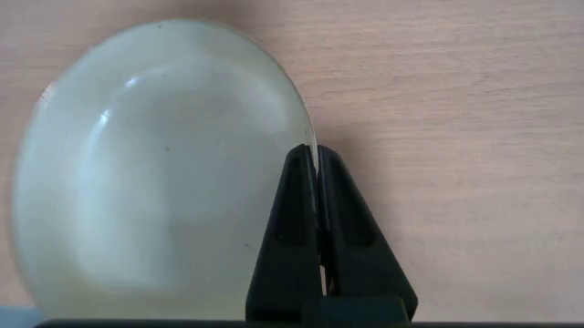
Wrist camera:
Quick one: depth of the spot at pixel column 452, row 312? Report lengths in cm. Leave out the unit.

14.2

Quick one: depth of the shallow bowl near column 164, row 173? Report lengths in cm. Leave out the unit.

16.1

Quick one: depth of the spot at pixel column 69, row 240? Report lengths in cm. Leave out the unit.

15.4

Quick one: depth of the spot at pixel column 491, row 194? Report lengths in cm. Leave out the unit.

15.5

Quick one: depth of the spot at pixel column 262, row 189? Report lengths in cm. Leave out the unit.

15.2

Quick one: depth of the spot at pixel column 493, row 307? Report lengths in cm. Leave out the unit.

14.1

